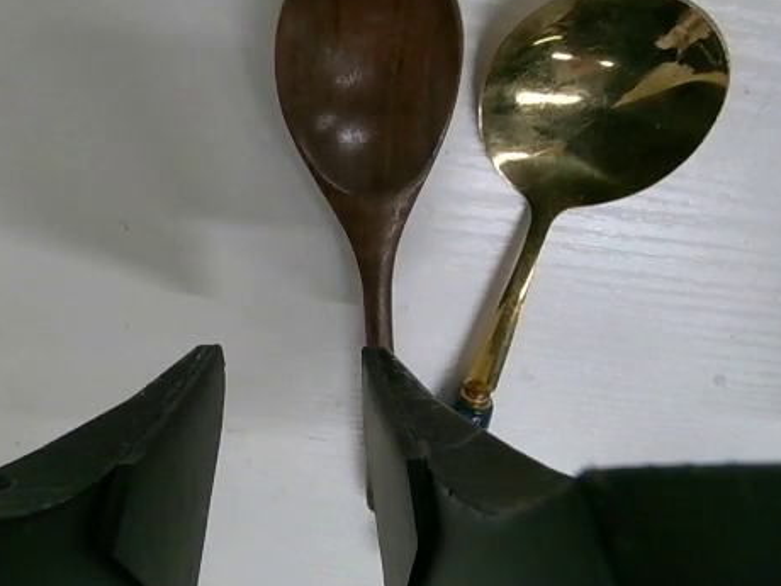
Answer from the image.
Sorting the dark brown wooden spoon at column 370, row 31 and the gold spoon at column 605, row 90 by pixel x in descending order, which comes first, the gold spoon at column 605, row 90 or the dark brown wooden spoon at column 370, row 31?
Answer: the gold spoon
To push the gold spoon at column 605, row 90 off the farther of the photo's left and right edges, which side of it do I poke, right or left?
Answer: right
